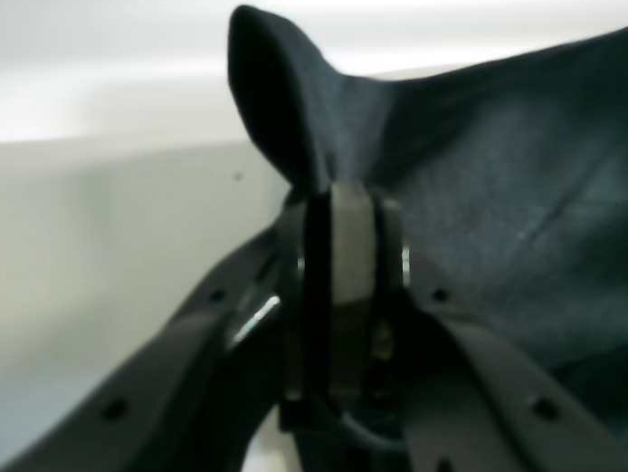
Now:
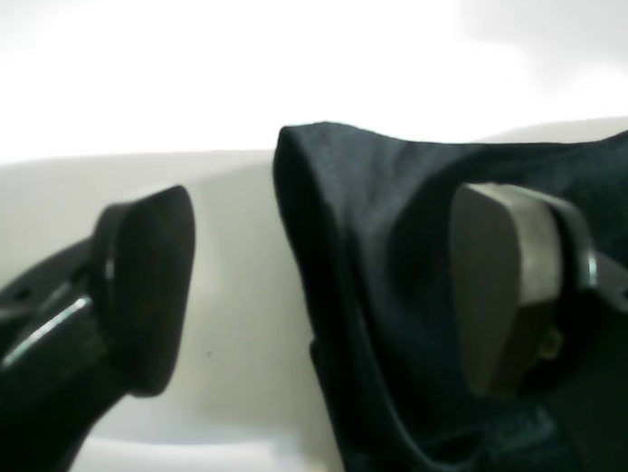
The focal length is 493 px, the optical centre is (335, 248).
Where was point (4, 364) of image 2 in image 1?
on the gripper
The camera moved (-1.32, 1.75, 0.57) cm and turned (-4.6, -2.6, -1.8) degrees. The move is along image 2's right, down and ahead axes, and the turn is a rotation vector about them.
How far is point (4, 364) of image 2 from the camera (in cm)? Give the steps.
Same point in image 1: it moves with the camera, so can't triangulate
Depth ≈ 6.5 cm
